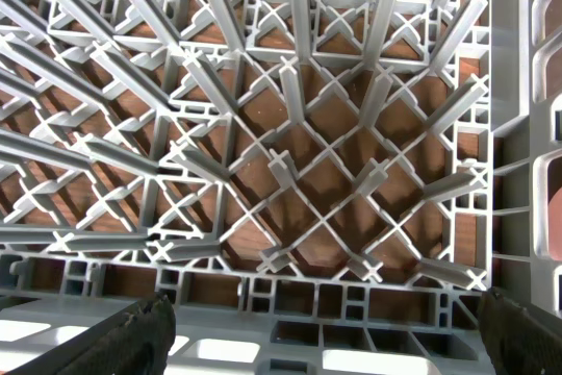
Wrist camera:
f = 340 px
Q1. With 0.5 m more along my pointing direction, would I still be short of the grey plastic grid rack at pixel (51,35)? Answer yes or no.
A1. No.

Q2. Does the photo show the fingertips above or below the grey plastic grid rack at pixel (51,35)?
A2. Below.

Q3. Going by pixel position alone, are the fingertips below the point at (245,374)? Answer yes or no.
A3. No.

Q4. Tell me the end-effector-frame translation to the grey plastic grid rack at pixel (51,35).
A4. Left 8.8 in, up 2.5 in and forward 9.1 in.

